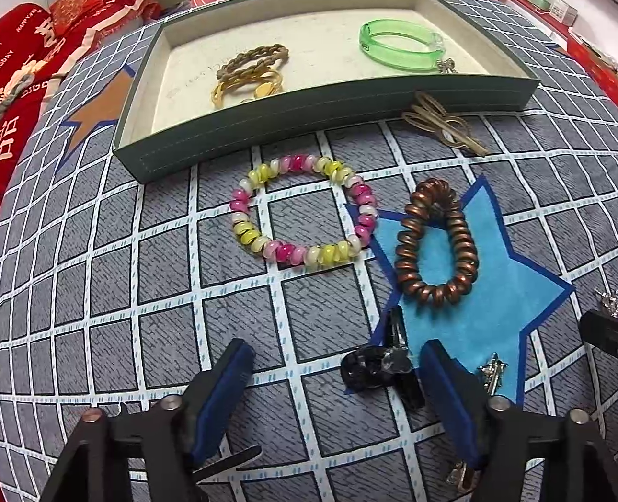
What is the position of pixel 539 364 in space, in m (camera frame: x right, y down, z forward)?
(0.113, 0.055, 0.105)

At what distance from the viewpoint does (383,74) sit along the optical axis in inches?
7.27

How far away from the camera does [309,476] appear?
0.322 feet

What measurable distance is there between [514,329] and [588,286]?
6.8 cm

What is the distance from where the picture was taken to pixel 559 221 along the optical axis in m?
0.13

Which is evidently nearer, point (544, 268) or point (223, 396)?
point (223, 396)

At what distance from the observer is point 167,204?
0.16 metres

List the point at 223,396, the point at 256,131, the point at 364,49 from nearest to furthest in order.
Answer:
the point at 223,396
the point at 256,131
the point at 364,49

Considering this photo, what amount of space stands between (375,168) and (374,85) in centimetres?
4.8

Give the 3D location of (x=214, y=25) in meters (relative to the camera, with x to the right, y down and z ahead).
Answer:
(-0.106, -0.240, 0.236)

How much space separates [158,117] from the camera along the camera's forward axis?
0.621 feet

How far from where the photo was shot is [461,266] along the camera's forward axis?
11.4cm

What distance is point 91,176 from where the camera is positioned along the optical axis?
0.18 m

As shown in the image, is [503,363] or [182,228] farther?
[182,228]

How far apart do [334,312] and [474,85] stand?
0.16 m

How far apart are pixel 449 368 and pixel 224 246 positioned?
0.370ft

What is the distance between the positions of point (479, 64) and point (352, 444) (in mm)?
302

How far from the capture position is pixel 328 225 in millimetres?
142

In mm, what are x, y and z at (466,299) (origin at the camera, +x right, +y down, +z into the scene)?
(73, 22, 122)

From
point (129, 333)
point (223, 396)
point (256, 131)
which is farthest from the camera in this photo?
point (256, 131)

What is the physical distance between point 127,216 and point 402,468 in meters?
0.20

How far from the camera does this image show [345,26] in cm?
22.3
